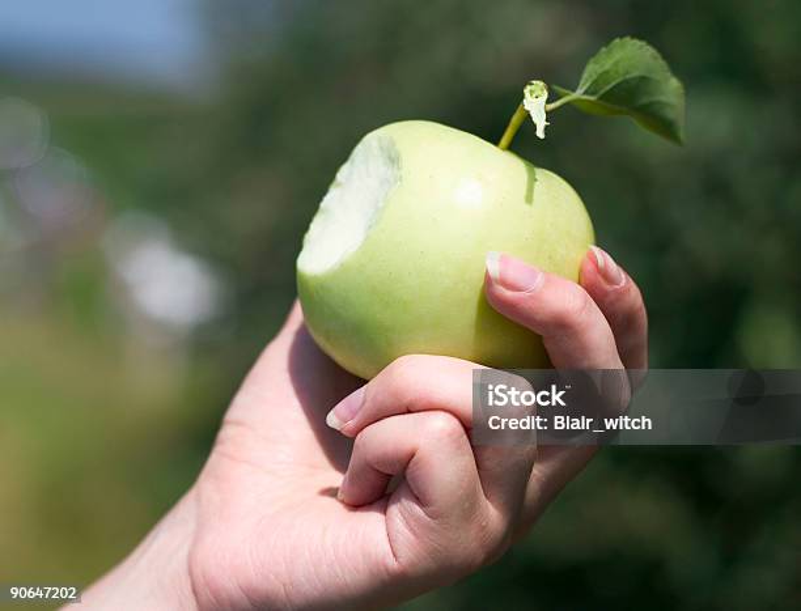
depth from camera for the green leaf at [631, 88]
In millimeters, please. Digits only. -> 393
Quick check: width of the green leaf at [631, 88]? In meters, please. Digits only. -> 0.019
